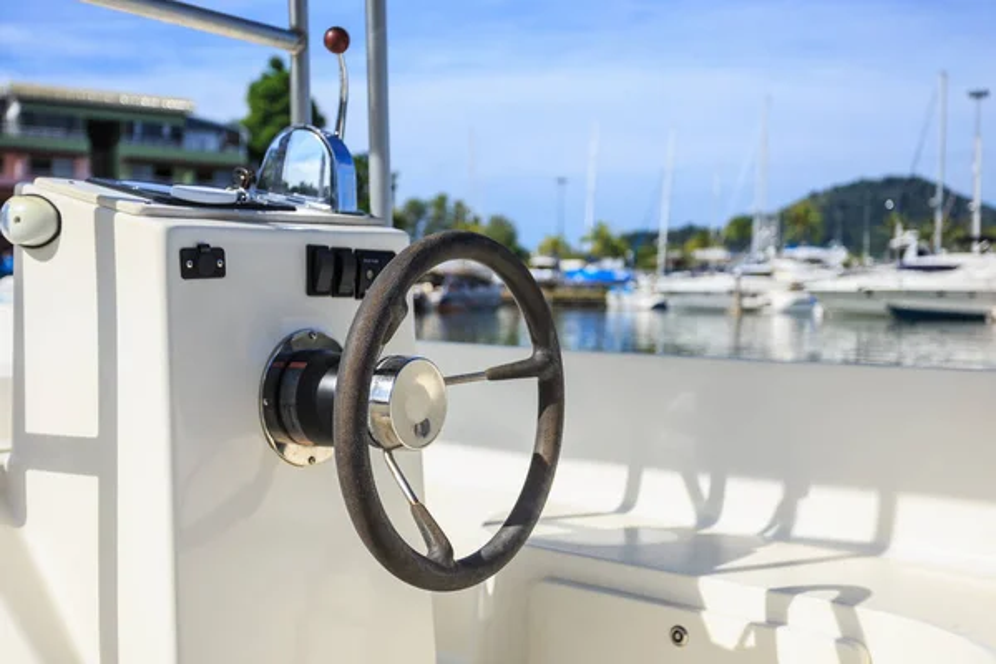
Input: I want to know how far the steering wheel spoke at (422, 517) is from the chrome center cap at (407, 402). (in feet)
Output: 0.4 feet
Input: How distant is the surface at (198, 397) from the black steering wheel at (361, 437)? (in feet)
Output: 0.5 feet or so.
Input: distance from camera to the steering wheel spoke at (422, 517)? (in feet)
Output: Roughly 4.4 feet from the viewpoint.
